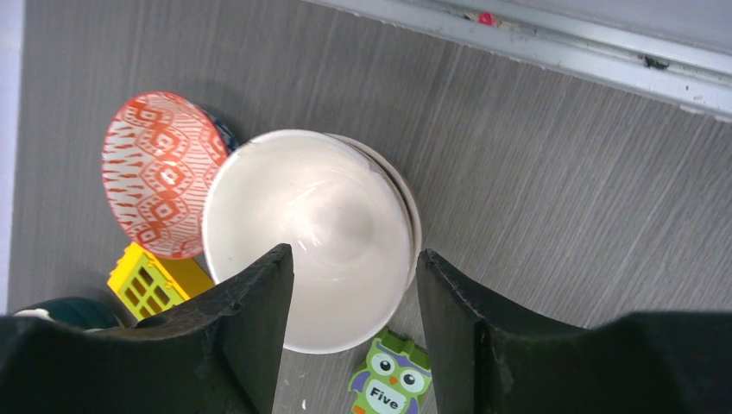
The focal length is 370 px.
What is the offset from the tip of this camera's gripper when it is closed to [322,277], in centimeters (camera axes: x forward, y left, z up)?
(9.2, 2.2, -2.4)

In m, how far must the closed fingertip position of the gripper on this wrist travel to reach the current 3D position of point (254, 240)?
0.100

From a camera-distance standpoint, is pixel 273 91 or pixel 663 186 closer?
pixel 663 186

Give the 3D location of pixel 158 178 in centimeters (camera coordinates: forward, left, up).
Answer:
(30.1, 16.5, 2.7)

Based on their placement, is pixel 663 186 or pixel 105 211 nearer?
pixel 663 186

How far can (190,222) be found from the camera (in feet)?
0.976

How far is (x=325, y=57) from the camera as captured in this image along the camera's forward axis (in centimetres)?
26.3

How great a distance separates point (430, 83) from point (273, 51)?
120mm

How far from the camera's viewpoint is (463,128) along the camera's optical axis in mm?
239

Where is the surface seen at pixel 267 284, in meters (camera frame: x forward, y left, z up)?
(0.107, 0.027, -0.021)

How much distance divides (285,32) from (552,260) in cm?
24.1

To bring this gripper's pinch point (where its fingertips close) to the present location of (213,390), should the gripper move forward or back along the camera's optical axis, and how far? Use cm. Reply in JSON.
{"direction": "back", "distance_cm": 8.1}

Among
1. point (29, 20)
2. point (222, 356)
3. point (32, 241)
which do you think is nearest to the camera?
point (222, 356)

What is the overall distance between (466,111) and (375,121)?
0.061m

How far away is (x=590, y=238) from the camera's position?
0.737 ft

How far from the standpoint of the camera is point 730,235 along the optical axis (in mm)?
202

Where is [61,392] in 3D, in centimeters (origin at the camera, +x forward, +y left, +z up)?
(3.8, 3.1, -1.9)

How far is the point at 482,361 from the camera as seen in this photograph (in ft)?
0.230

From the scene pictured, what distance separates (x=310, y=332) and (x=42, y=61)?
0.386m

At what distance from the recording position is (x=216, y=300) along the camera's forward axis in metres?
0.091

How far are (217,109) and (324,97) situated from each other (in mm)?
96

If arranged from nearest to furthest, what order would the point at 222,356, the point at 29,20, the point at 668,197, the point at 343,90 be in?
the point at 222,356
the point at 668,197
the point at 343,90
the point at 29,20

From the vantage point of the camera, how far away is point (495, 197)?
0.786 ft

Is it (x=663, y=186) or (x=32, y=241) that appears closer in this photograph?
(x=663, y=186)

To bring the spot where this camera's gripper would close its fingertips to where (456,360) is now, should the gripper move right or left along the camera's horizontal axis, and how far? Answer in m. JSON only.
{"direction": "right", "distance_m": 0.026}

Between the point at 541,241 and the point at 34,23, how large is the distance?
485 millimetres

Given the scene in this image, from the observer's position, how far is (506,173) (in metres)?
0.235
